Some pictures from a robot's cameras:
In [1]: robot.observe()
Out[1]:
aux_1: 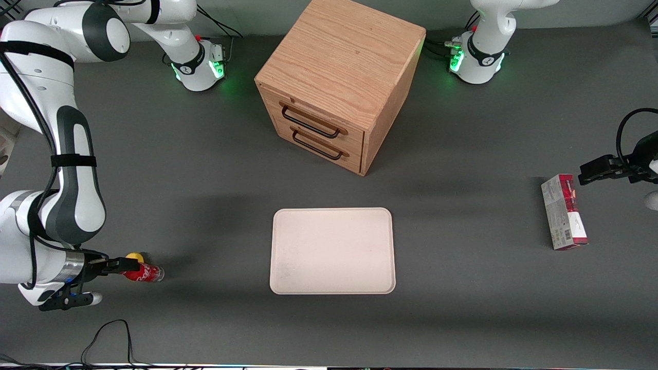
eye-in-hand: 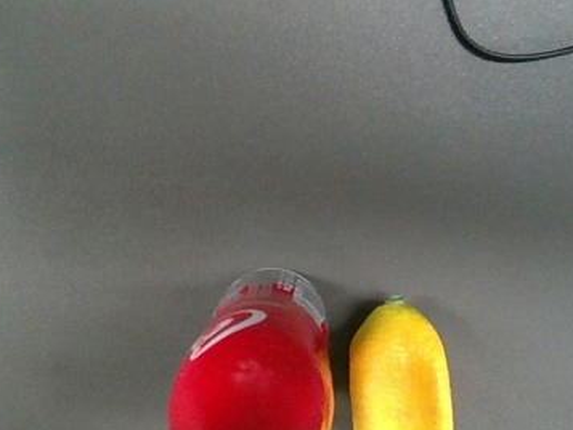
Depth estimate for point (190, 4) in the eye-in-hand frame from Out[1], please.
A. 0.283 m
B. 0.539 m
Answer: A. 0.283 m
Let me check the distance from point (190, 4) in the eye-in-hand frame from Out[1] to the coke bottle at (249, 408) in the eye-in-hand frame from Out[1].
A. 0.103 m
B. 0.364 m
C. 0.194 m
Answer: C. 0.194 m
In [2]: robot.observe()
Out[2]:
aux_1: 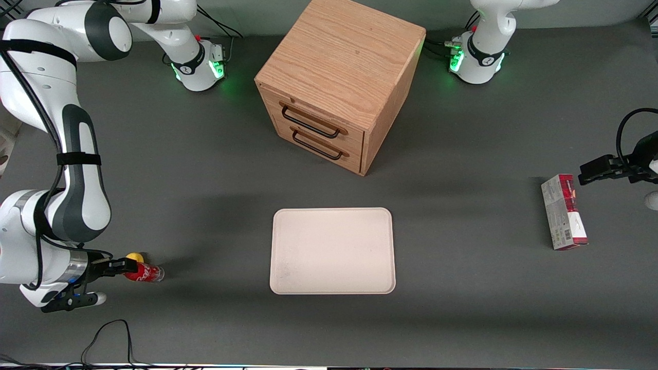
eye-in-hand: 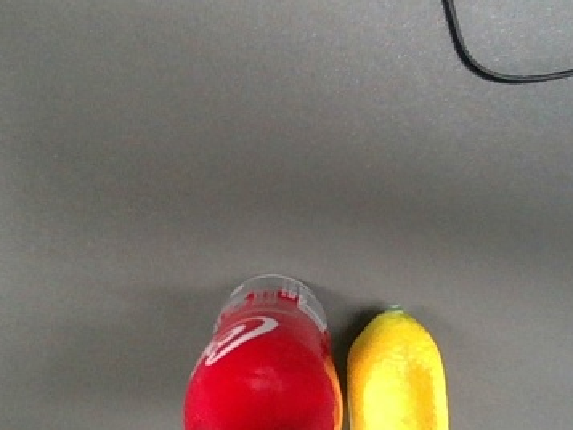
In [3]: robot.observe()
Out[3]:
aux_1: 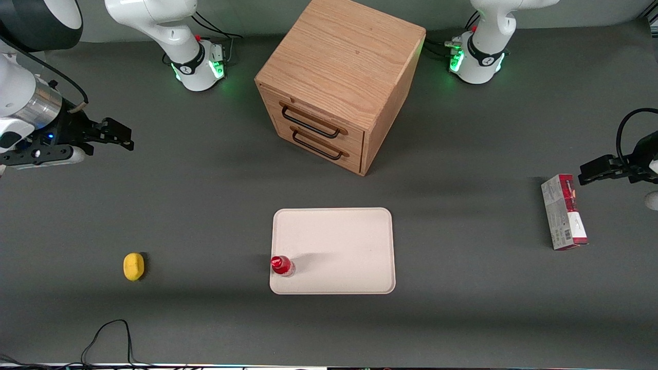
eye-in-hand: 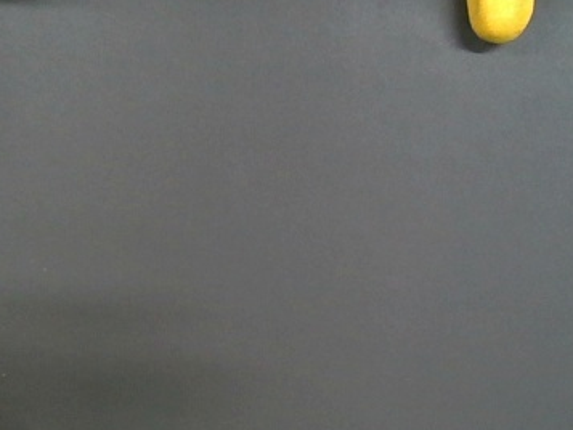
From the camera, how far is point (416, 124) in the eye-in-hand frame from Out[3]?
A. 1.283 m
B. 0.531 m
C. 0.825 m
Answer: B. 0.531 m
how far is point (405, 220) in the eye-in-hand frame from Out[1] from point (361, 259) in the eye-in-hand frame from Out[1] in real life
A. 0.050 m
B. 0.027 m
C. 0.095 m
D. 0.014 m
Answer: B. 0.027 m
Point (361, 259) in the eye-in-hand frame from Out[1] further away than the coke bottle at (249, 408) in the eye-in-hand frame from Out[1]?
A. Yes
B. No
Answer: A. Yes
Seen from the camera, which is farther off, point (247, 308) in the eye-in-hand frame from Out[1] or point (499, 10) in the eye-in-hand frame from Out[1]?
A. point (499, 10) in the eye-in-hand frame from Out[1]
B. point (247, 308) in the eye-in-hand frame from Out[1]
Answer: A. point (499, 10) in the eye-in-hand frame from Out[1]
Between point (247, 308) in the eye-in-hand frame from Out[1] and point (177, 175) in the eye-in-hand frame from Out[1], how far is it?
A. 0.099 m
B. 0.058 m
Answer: A. 0.099 m
